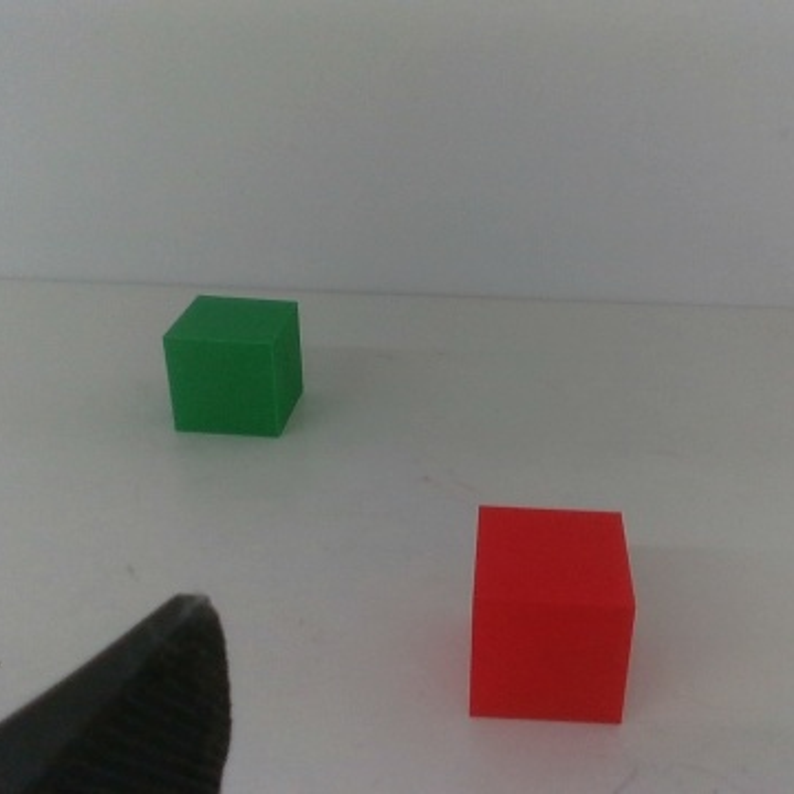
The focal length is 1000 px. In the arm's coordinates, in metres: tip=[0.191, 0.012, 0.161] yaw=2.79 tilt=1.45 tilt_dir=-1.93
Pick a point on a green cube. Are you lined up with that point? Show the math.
Green cube: pixel (234, 367)
Going straight down, the gripper lands: below the image
Gap right in the image ~ -0.117 m
Gap up in the image ~ 0.331 m
Image right, in the arm's axes = (cos(yaw), sin(yaw)) = (cos(2.79), sin(2.79)) = (-0.939, 0.344)
Image up, in the arm's axes = (-sin(yaw), cos(yaw)) = (-0.344, -0.939)
Move = gap right * image right + gap up * image up = -0.117 * (-0.939, 0.344) + 0.331 * (-0.344, -0.939) = (-0.004, -0.351) m
Target = tip + move = (0.191, 0.012) + (-0.004, -0.351) = (0.187, -0.339) m
Distance to move = sqrt((-0.004)**2 + (-0.351)**2) = 0.351 m
Lined up (within 0.02 m)? 0.351 >= 0.02, so no
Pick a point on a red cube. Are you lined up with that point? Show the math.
Red cube: pixel (550, 612)
Going straight down, the gripper lands: below the image
Gap right in the image ~ 0.021 m
Gap up in the image ~ 0.152 m
Image right, in the arm's axes = (cos(yaw), sin(yaw)) = (cos(2.79), sin(2.79)) = (-0.939, 0.344)
Image up, in the arm's axes = (-sin(yaw), cos(yaw)) = (-0.344, -0.939)
Move = gap right * image right + gap up * image up = 0.021 * (-0.939, 0.344) + 0.152 * (-0.344, -0.939) = (-0.072, -0.136) m
Target = tip + move = (0.191, 0.012) + (-0.072, -0.136) = (0.119, -0.124) m
Distance to move = sqrt((-0.072)**2 + (-0.136)**2) = 0.154 m
Lined up (within 0.02 m)? 0.154 >= 0.02, so no
